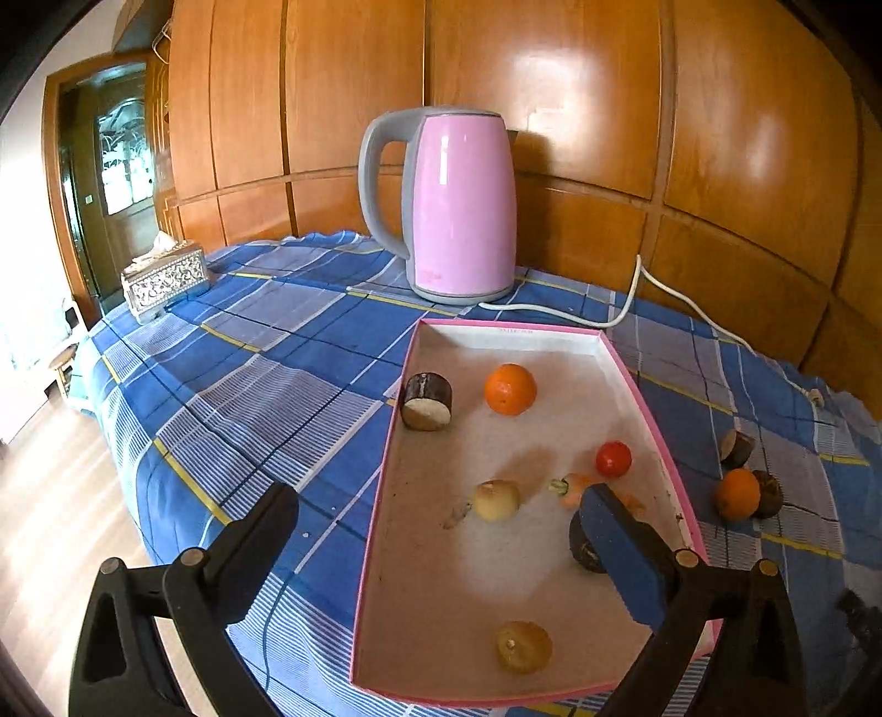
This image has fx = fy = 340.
Q1. For grasp planning purposes, which is wider in reality, the pink kettle or the tomato at 613,456? Answer in JSON.
A1. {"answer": "pink kettle"}

Q2. Does the dark cut slice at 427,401 have a width smaller than 0.8in? Answer in JSON.
A2. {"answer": false}

Q3. If the gripper picked up the pink kettle, would it bring it closer to the camera or farther from the camera to place it at the pink-rimmed box at 436,593? Answer in JSON.
A3. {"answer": "closer"}

